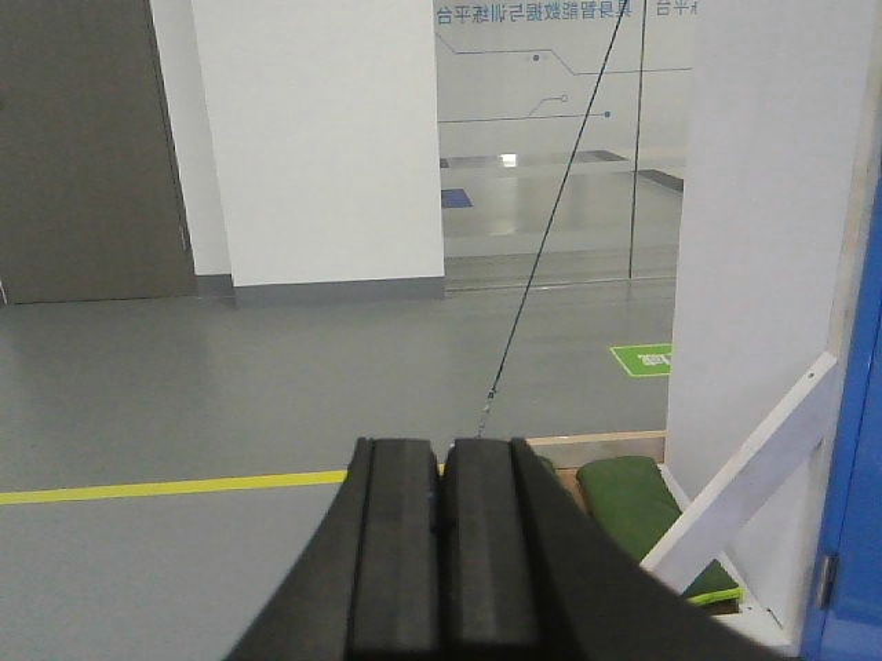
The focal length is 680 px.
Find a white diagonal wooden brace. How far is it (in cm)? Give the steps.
Position in the image: (744, 482)
Edge pixels: (732, 456), (774, 492)
Size in the image = sqrt((774 - 732)^2 + (492 - 456)^2) = 55 px
Real size: about 8.4 cm
Distance from the camera = focal length * real size / size in the image = 680 * 8.4 / 55 = 103.9 cm
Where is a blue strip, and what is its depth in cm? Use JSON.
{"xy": [862, 456], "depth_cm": 99.8}
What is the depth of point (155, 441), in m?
2.06
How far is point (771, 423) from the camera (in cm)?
105.9
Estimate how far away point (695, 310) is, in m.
1.50
